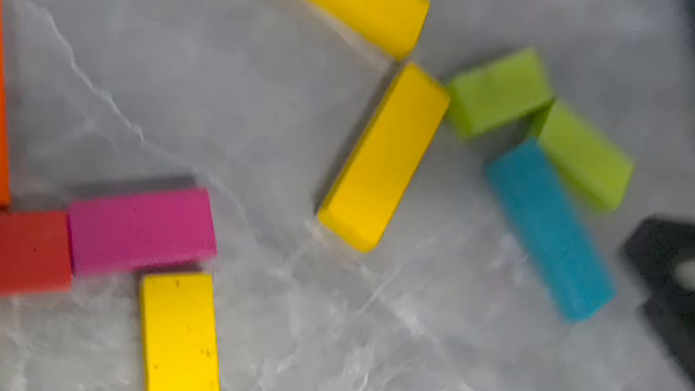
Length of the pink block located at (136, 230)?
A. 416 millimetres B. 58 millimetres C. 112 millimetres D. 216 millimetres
B. 58 millimetres

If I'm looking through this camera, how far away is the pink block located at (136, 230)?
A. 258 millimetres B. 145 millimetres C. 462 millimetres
A. 258 millimetres

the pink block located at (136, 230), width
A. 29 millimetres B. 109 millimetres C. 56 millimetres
A. 29 millimetres

